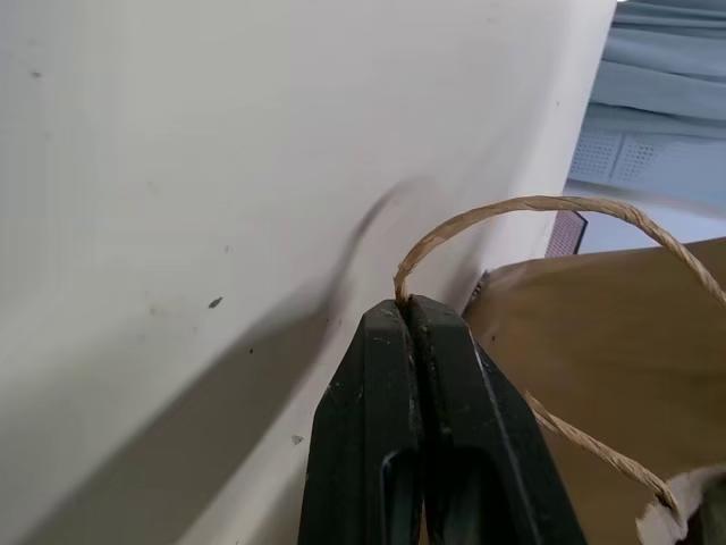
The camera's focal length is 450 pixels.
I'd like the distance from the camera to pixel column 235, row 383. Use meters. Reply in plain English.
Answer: Pixel column 235, row 383 has a depth from the camera of 0.084 m.
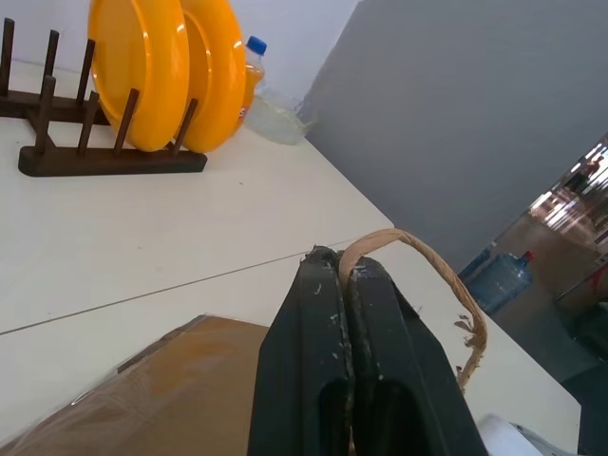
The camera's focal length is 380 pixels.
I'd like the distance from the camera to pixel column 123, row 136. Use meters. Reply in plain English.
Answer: Pixel column 123, row 136 has a depth from the camera of 0.379 m.
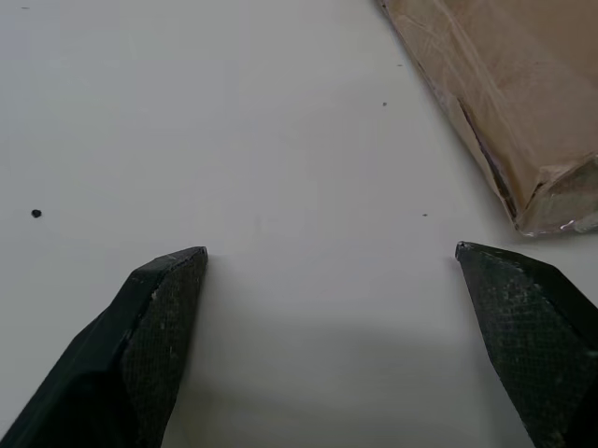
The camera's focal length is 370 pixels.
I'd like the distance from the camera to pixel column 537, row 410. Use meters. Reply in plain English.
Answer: Pixel column 537, row 410 has a depth from the camera of 0.067 m.
